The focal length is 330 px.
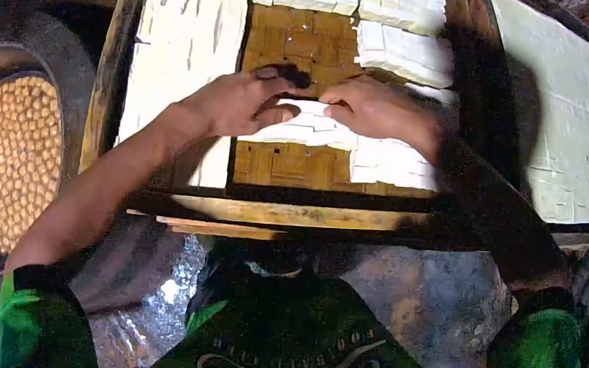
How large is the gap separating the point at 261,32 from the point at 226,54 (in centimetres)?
7.7

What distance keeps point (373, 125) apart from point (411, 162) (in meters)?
0.130

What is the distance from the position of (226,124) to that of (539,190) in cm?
60.2

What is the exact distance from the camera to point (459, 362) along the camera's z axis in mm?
1540

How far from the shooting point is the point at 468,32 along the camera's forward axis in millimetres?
518

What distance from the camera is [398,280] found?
1.506 metres

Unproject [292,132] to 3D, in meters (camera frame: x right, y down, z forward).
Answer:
(-0.002, -0.071, 0.454)

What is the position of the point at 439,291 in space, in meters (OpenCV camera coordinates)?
(0.763, 0.550, 1.543)

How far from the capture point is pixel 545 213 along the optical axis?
0.540 metres

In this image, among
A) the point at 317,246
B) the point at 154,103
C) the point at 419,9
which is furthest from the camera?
the point at 317,246

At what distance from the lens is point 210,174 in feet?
1.427

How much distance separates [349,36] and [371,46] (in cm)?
4.9

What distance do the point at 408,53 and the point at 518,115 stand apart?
0.880 feet

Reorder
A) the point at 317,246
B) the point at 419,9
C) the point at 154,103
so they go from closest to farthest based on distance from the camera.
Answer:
the point at 154,103 → the point at 419,9 → the point at 317,246

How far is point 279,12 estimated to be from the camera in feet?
1.632

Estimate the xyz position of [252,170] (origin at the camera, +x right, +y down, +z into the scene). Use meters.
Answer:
(-0.059, -0.019, 0.460)

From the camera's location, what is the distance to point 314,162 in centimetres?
47.4

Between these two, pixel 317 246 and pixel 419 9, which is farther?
pixel 317 246

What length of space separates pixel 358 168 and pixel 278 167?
0.368ft

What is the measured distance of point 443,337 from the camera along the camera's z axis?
1.521 metres

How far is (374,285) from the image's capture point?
1459 mm

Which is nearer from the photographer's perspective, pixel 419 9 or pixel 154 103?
pixel 154 103
